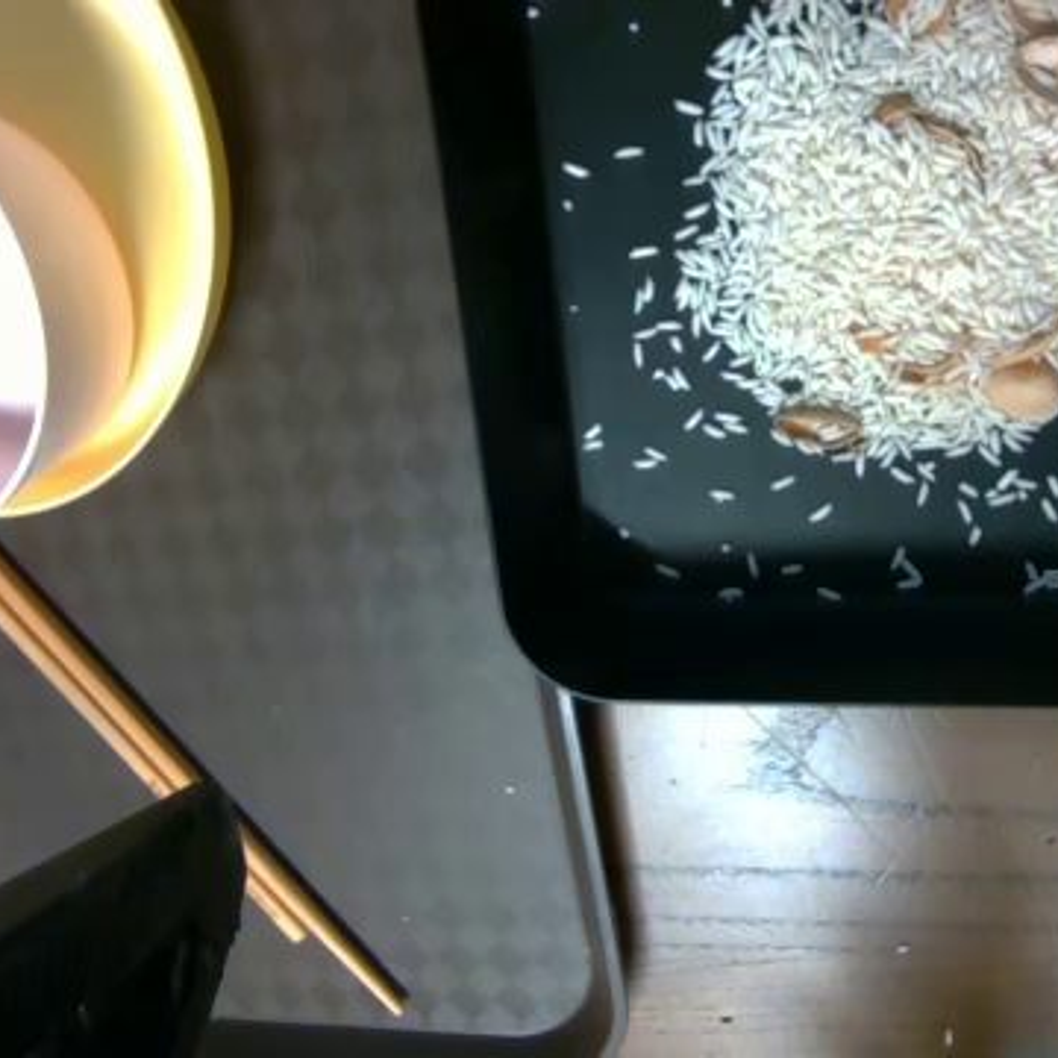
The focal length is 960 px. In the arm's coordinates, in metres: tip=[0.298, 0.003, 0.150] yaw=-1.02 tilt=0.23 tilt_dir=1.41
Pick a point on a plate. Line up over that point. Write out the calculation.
Plate: pixel (77, 69)
Where the gripper would land: (779, 494)
Gap right in the image ~ -0.183 m
Gap up in the image ~ 0.104 m
Image right, in the arm's axes = (cos(yaw), sin(yaw)) = (cos(-1.02), sin(-1.02)) = (0.523, -0.852)
Image up, in the arm's axes = (-sin(yaw), cos(yaw)) = (0.852, 0.523)
Move = gap right * image right + gap up * image up = -0.183 * (0.523, -0.852) + 0.104 * (0.852, 0.523) = (-0.007, 0.210) m
Goal = tip + move = (0.298, 0.003) + (-0.007, 0.210) = (0.291, 0.213) m
Length of the move = sqrt((-0.007)**2 + 0.210**2) = 0.210 m
Lined up already (within 0.02 m)? 0.210 >= 0.02, so no
